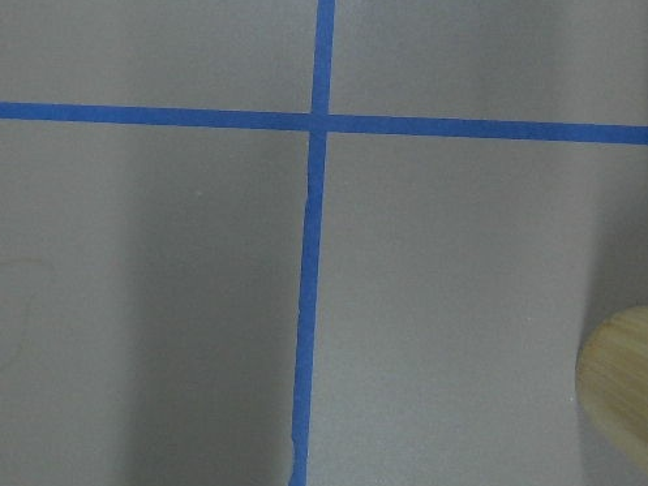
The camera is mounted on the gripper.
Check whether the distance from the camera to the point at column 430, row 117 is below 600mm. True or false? True
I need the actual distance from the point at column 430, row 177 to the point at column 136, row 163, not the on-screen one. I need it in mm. 170mm
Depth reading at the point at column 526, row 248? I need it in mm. 334mm
